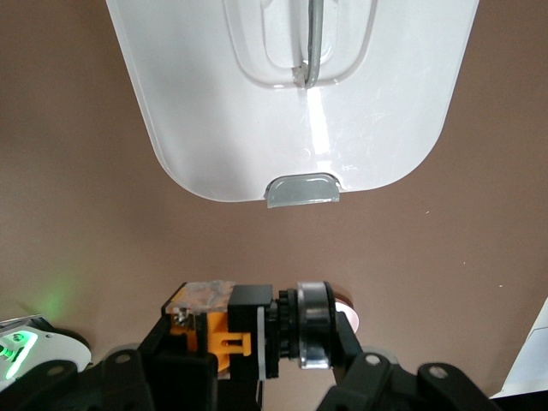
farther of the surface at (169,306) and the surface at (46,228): The surface at (46,228).
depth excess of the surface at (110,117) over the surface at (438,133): 12 cm.
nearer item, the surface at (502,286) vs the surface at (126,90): The surface at (126,90).
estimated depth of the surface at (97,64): 35 cm.
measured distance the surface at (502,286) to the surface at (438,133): 55 cm.
